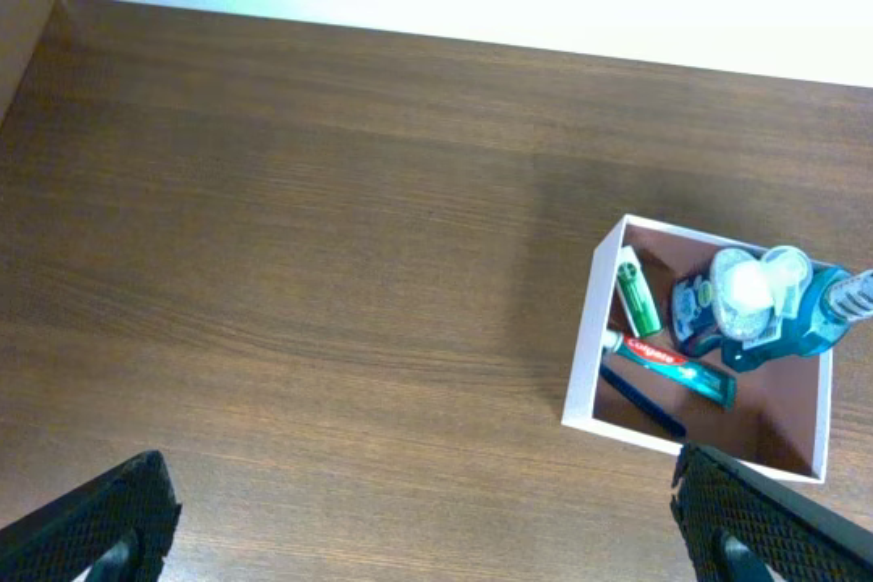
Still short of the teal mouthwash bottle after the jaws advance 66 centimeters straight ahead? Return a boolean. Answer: False
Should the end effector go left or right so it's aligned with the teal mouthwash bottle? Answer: Right.
